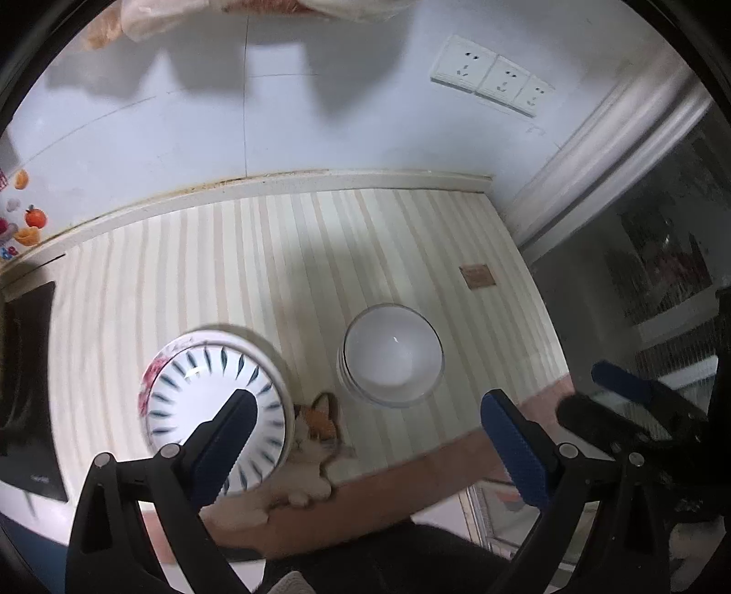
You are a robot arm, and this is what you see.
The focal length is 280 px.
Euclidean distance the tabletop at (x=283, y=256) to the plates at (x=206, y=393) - 23.6 centimetres
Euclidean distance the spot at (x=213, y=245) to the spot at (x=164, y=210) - 13.2 centimetres
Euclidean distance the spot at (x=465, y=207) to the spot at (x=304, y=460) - 59.1 centimetres
